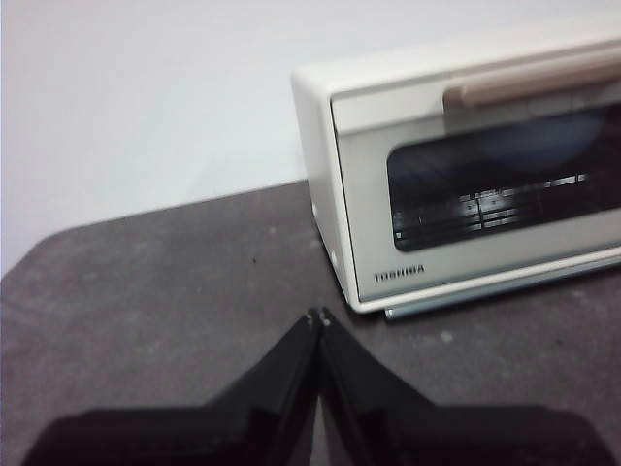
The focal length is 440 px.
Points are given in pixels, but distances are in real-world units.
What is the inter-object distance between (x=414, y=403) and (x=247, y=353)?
31.5cm

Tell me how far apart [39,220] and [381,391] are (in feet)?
2.635

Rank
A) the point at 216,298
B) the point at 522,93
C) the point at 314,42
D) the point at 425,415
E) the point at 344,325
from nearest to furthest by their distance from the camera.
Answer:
1. the point at 425,415
2. the point at 522,93
3. the point at 344,325
4. the point at 216,298
5. the point at 314,42

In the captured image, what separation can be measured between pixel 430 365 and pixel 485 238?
10.9 cm

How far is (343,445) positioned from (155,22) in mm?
705

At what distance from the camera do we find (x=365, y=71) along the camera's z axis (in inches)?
12.70

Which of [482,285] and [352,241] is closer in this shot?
[352,241]

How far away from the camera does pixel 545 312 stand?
1.192 feet

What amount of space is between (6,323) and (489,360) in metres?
0.500

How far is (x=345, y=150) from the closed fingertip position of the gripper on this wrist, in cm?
19.8

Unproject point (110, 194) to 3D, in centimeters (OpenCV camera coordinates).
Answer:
(-34.4, -6.4, 73.4)

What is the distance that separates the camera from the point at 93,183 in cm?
72.2

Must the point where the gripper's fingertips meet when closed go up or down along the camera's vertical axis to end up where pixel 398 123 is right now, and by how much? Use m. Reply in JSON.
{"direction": "up", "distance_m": 0.104}

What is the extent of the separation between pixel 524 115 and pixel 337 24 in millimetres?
465

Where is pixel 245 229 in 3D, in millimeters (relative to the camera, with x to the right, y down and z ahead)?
(-101, -5, 623)

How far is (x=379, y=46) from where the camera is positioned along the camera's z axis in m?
0.711

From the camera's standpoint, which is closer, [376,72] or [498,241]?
[376,72]

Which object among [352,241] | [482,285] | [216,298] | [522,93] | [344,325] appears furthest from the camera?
[216,298]

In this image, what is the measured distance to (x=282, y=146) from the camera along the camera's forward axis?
753 millimetres

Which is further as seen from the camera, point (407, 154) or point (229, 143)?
point (229, 143)

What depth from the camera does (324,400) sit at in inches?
4.40

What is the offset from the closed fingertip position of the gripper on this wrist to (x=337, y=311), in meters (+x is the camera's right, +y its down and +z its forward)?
(0.017, 0.043, 0.288)

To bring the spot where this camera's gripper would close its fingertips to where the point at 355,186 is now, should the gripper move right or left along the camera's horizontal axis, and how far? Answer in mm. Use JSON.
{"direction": "right", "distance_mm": 26}

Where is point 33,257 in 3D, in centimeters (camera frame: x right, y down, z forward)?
(-42.0, 3.6, 65.5)

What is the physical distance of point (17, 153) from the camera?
685 millimetres

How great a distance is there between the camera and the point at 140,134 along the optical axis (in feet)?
2.309

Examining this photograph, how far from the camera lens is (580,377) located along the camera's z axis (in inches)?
11.76
